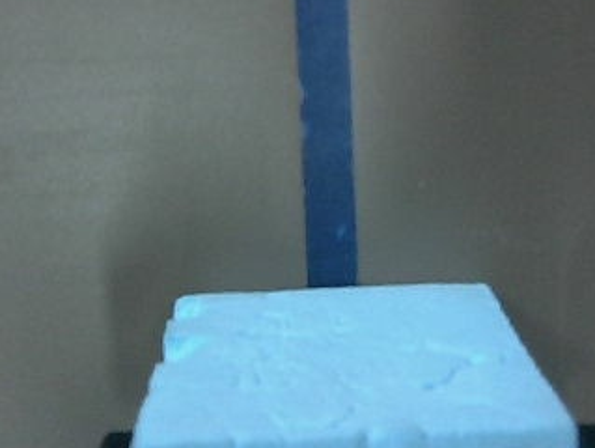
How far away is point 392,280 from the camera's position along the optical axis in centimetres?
17.4

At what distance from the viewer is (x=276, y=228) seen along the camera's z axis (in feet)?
0.562

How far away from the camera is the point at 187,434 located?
4.52 inches

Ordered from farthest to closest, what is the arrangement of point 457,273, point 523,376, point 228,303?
point 457,273, point 228,303, point 523,376

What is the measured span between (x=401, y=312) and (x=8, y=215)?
80 millimetres

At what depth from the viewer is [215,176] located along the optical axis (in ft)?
0.552

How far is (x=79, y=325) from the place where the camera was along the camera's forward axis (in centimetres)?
17.6

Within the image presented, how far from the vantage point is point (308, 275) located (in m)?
0.174

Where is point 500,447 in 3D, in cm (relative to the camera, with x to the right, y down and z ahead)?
(2.6, 2.9, 11.5)

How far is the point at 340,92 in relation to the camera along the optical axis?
16.4 centimetres

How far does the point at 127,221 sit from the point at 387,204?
0.051 metres

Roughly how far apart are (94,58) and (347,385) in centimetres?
8.0

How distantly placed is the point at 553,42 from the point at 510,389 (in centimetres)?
7.2

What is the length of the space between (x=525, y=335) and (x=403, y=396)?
65 mm

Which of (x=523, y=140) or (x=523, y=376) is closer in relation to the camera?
(x=523, y=376)

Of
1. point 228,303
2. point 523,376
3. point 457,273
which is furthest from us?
point 457,273

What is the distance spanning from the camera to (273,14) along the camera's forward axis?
0.160 metres

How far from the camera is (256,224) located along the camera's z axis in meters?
0.171

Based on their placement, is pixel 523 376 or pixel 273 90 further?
pixel 273 90

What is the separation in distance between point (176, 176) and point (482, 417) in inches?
3.09

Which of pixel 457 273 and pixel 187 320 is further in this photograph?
pixel 457 273

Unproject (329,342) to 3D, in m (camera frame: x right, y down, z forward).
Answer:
(0.005, 0.018, 0.136)

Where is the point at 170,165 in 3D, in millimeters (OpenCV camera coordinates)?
(-25, -11, 168)
